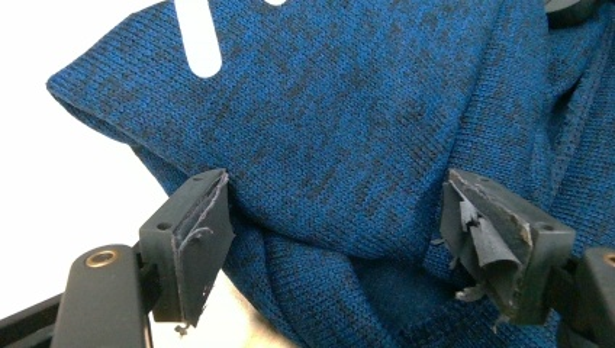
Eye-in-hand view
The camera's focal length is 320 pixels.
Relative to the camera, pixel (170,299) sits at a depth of 63 millimetres.
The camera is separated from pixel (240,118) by 106 millimetres.
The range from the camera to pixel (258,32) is 111 millimetres.
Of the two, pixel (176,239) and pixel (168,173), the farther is pixel (168,173).
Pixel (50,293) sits 107 millimetres from the camera.
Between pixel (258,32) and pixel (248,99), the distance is 25 millimetres.
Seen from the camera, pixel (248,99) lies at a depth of 107 millimetres.
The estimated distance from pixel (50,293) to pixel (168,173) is 62 millimetres.
